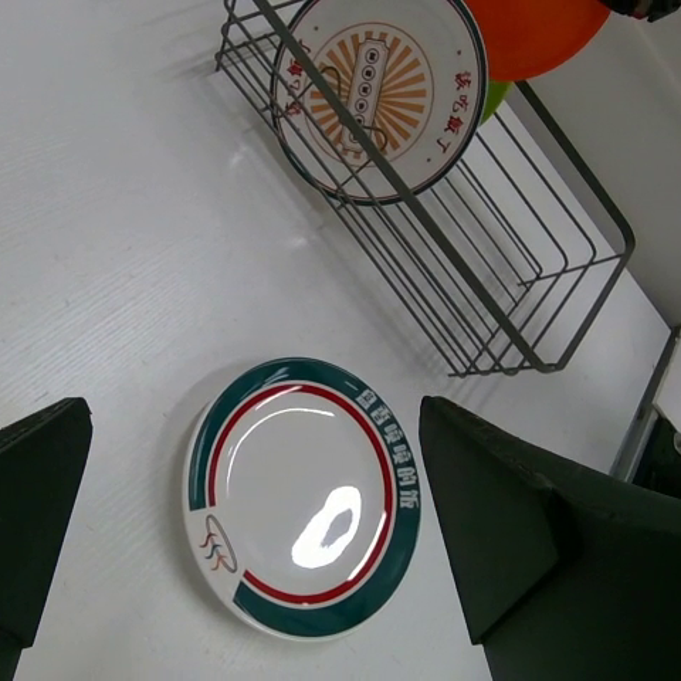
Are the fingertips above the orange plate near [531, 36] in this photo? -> No.
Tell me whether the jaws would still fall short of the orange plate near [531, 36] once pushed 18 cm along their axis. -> yes
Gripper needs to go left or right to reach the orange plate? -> Confirmed: right.
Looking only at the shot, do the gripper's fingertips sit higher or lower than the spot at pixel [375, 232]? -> The gripper's fingertips are lower in the shot.
